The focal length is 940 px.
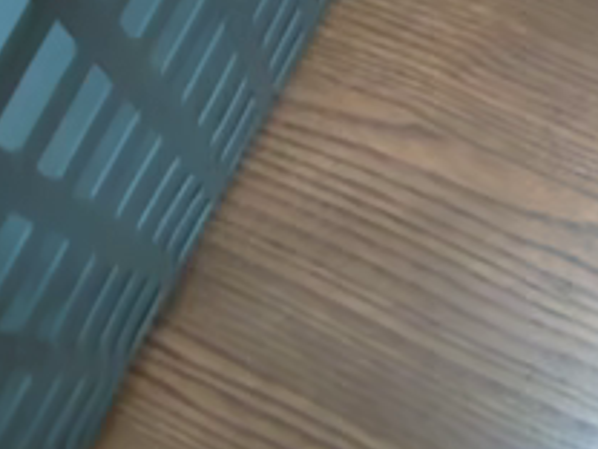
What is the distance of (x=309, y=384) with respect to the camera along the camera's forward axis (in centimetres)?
37.6

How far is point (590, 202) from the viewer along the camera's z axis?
0.37m

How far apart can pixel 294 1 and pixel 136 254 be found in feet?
0.35

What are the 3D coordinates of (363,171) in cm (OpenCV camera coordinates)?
(2.8, -2.2, 39.1)

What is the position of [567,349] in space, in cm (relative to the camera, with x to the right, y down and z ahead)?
(10.6, 4.9, 36.2)

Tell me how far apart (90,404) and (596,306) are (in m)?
0.20

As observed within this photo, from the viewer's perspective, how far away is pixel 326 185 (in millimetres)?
393

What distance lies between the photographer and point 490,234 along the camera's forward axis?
37.7cm

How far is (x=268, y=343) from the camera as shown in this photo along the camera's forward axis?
382 millimetres

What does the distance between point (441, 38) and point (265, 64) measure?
0.328ft

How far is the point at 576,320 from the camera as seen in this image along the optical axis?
36.4cm

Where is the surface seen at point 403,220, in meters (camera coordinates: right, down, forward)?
(0.044, -0.002, 0.384)

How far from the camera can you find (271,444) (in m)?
0.37

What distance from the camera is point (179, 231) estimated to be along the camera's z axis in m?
0.34

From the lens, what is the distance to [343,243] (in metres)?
0.39
